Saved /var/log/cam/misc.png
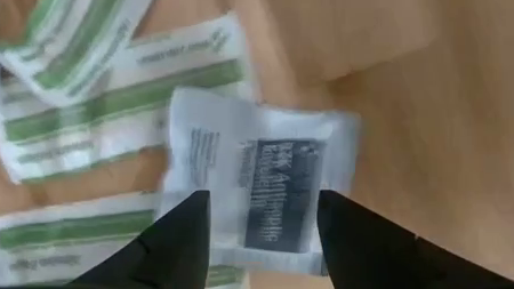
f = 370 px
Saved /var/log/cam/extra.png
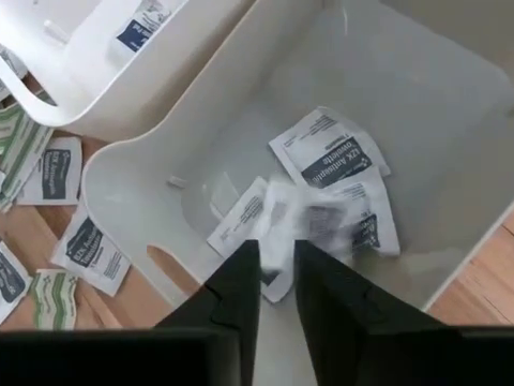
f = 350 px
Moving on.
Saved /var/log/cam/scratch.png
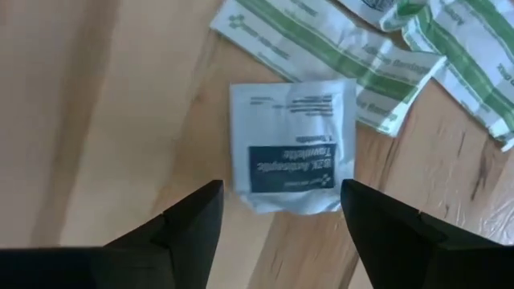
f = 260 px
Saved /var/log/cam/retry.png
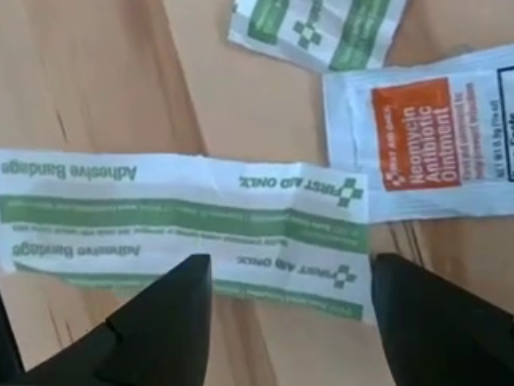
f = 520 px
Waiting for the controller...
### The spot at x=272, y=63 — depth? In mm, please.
111

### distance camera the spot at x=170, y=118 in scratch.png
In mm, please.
106

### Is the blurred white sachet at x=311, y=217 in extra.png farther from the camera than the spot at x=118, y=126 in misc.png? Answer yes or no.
yes

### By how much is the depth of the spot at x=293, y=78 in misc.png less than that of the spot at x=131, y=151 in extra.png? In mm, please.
53

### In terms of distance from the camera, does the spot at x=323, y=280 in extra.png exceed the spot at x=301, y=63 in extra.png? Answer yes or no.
no

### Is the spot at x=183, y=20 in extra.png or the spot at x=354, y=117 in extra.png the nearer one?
spot at x=183, y=20 in extra.png

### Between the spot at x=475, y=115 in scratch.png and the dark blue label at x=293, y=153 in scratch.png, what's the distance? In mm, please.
77

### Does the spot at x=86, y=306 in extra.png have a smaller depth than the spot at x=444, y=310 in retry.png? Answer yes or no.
no

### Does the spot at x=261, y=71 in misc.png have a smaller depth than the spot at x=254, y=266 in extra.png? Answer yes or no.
no

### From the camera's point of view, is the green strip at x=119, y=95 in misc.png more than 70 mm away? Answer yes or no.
yes

